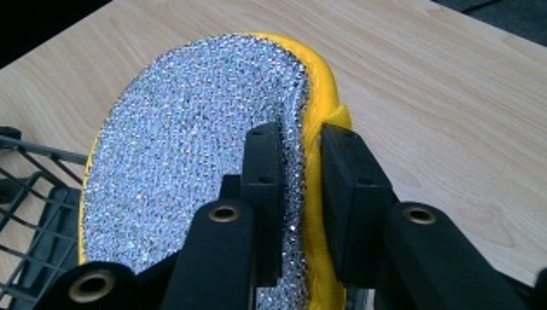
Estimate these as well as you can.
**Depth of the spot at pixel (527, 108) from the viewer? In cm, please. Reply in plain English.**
The spot at pixel (527, 108) appears at a camera distance of 29.2 cm.

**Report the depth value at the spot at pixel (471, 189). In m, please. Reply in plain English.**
The distance from the camera to the spot at pixel (471, 189) is 0.264 m.

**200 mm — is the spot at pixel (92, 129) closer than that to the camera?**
no

